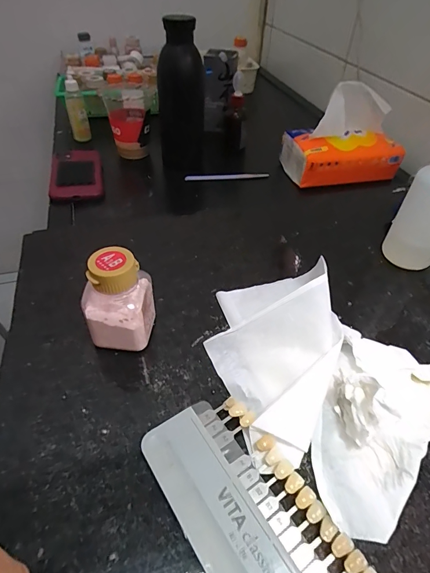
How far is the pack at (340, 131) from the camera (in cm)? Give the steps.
Opposite edges: (280, 150), (404, 150)
Real size ≈ 20.1 cm
Size in pixels = 404 − 280 = 124 px
Focal length ≈ 360 px
Distance = focal length × real size / size in pixels = 360 × 20.1 / 124 = 58.4 cm
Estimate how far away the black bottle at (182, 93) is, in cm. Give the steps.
Opposite edges: (180, 14), (179, 171)
Real size ≈ 25.0 cm
Size in pixels = √((180 − 179)² + (171 − 14)²) = 157 px
Distance = focal length × real size / size in pixels = 360 × 25.0 / 157 = 57.3 cm
